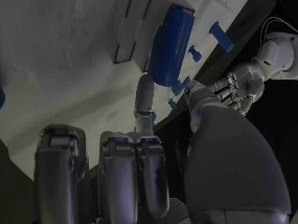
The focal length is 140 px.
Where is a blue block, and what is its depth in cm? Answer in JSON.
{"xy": [171, 45], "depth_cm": 11.5}
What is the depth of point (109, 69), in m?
0.133
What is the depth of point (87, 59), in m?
0.103
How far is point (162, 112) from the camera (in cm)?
41.2
